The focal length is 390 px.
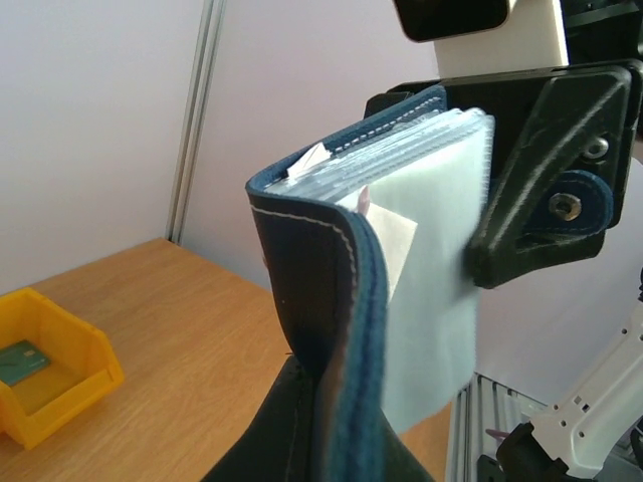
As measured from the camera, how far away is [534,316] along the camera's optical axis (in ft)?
2.321

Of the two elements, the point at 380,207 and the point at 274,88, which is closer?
the point at 380,207

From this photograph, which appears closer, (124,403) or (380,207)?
(380,207)

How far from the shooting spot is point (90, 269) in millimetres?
717

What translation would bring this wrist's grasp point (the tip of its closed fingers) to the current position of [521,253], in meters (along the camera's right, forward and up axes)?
(0.062, 0.025, 0.029)

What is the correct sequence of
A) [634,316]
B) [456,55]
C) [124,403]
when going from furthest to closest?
1. [124,403]
2. [634,316]
3. [456,55]

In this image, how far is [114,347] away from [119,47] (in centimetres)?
46.3

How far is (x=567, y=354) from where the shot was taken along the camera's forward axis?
2.325 ft

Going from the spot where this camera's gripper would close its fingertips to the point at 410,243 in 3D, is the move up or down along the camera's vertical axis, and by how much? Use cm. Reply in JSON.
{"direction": "up", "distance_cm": 3.2}

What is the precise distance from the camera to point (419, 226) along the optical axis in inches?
3.91

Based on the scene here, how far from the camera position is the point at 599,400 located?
1.296ft

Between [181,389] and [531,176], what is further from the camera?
[181,389]

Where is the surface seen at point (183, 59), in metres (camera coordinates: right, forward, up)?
(-0.258, 0.747, 0.341)

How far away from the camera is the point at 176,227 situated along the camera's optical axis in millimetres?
913

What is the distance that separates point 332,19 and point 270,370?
0.606 metres

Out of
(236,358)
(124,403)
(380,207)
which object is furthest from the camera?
(236,358)

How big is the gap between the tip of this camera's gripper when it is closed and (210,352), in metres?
0.570

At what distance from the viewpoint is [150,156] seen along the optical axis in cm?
77.1

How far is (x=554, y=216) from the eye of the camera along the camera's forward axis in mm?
138

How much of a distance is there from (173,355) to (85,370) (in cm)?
12.0

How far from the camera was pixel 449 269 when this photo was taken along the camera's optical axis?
0.352 ft

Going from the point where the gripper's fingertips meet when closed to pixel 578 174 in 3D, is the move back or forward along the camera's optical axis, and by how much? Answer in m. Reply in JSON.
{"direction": "forward", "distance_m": 0.035}

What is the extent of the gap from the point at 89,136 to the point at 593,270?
0.860 meters

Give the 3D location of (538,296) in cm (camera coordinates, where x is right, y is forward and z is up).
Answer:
(39.1, 69.6, -10.5)

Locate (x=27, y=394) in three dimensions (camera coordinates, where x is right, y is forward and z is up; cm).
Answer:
(-34.8, 46.6, -18.7)

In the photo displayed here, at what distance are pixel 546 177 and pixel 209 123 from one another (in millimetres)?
801

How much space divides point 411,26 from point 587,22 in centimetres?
9.2
